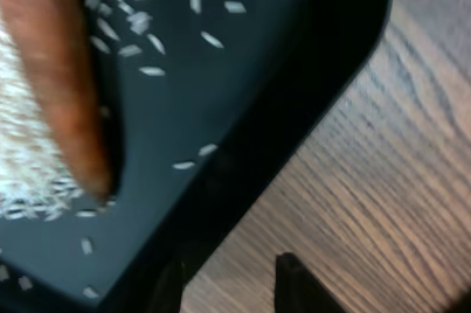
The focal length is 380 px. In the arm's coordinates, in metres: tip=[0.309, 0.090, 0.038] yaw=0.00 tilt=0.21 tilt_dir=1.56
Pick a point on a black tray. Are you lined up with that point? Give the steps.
Black tray: pixel (177, 213)
Spot straight below the gripper: (227, 199)
Offset right in the image ~ -0.018 m
Offset up in the image ~ -0.005 m
Image right, in the arm's axes = (cos(yaw), sin(yaw)) = (cos(0.00), sin(0.00)) = (1.000, 0.000)
Image up, in the arm's axes = (-sin(yaw), cos(yaw)) = (0.000, 1.000)
Move = offset right * image right + offset up * image up = -0.018 * (1.000, 0.000) + (-0.005) * (0.000, 1.000) = (-0.018, -0.005) m
Goal = tip + move = (0.309, 0.090) + (-0.018, -0.005) = (0.291, 0.085) m
Distance to move = sqrt((-0.018)**2 + (-0.005)**2) = 0.019 m
Lined up (within 0.02 m)? 0.019 < 0.02, so yes
